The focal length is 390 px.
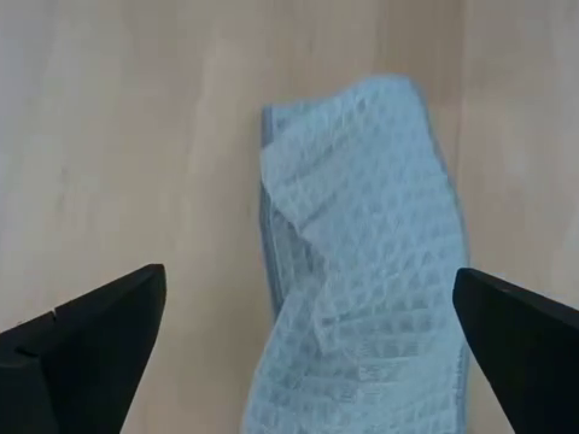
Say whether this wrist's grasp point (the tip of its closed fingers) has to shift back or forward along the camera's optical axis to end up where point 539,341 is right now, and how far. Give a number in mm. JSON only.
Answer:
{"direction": "back", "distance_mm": 32}

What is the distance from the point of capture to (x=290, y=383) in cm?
18.1

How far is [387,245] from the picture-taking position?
0.188 m

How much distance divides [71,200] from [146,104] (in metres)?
0.070

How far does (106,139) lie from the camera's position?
8.72 inches

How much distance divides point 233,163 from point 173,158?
3.5 cm

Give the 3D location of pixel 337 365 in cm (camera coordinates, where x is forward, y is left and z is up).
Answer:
(18.1, -2.2, -6.9)

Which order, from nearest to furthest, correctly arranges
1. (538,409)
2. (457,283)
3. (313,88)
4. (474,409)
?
1. (538,409)
2. (457,283)
3. (474,409)
4. (313,88)

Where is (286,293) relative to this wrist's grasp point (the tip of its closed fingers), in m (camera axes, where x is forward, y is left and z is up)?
(0.086, 0.008, -0.018)

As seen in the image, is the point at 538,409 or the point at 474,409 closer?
the point at 538,409

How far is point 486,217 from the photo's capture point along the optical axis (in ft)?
0.689

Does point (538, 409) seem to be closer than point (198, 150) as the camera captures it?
Yes

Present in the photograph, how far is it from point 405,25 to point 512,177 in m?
0.108

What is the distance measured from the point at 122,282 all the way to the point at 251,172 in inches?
5.29

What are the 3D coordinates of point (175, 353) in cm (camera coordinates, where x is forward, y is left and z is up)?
(19.7, 5.8, -7.0)

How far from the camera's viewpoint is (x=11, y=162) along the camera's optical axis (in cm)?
21.9

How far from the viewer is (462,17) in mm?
235

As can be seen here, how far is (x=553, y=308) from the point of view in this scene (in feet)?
0.257

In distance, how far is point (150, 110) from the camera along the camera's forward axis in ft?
0.737

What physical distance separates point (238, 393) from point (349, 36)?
0.208 m

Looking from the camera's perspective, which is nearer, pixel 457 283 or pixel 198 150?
pixel 457 283

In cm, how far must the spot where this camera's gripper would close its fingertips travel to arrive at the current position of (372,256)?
8.4

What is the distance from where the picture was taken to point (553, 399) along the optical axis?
0.245 ft

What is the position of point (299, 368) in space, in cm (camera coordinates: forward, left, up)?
(18.2, -0.5, -7.1)

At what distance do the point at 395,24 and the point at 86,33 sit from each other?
0.617ft

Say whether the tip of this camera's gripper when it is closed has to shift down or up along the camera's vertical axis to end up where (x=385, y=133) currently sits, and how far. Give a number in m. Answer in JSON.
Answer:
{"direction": "up", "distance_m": 0.062}

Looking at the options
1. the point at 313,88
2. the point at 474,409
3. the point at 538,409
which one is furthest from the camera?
the point at 313,88
